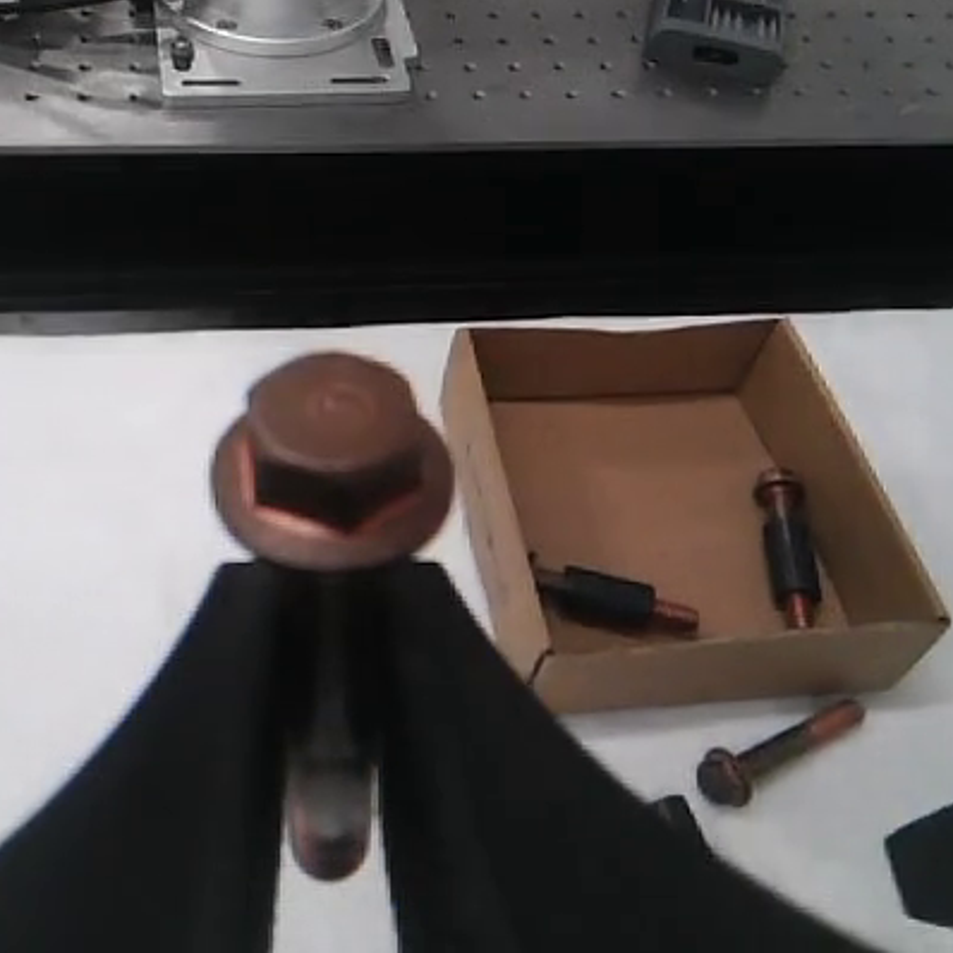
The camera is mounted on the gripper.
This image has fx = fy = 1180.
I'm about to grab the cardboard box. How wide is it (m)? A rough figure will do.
0.16 m

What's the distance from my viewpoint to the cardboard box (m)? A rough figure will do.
0.52 m

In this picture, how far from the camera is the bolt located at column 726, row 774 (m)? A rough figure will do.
0.41 m

